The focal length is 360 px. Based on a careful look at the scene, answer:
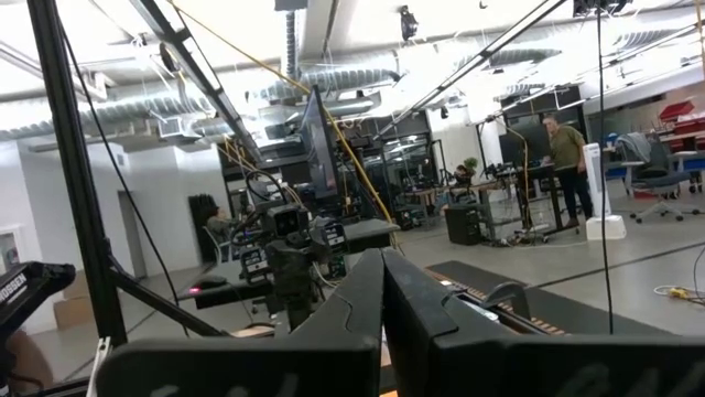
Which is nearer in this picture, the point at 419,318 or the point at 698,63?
the point at 419,318

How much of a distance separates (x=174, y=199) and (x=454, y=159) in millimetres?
4271

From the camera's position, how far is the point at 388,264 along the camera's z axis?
9.3cm

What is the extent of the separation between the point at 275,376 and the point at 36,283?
2.824ft

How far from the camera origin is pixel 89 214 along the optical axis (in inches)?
26.20

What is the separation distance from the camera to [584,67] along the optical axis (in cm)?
482.6

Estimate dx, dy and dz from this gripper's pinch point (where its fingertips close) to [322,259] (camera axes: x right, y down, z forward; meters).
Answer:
(-0.056, 0.081, 0.487)

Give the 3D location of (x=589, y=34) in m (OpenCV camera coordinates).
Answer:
(3.062, -2.101, 4.473)

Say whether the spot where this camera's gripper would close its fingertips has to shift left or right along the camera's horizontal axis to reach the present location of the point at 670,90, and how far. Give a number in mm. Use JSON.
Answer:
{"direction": "right", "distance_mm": 4255}

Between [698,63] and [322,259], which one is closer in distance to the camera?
[322,259]

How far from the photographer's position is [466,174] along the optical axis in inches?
194.83

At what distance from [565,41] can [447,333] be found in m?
5.573

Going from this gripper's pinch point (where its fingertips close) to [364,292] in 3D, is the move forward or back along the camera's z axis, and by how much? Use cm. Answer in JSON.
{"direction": "back", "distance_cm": 3.5}

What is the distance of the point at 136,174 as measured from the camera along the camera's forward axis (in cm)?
531.1

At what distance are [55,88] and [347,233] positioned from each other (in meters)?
0.897

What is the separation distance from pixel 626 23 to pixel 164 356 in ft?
19.146

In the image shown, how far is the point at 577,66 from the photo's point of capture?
482.6 cm

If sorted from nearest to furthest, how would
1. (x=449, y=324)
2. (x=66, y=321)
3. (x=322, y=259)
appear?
(x=449, y=324) → (x=322, y=259) → (x=66, y=321)

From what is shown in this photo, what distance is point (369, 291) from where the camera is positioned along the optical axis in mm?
75

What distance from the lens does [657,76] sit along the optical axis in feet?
15.686

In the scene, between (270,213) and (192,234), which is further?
(192,234)

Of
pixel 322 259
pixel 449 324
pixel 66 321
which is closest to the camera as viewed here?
pixel 449 324

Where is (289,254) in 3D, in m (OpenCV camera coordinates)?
(-0.097, 0.087, 0.575)

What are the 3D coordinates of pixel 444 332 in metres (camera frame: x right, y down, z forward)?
(0.016, 0.023, 0.060)

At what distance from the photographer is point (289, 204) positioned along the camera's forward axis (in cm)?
63.8

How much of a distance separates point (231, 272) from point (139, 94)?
362.1cm

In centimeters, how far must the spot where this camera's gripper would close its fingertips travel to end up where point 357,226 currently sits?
133.6
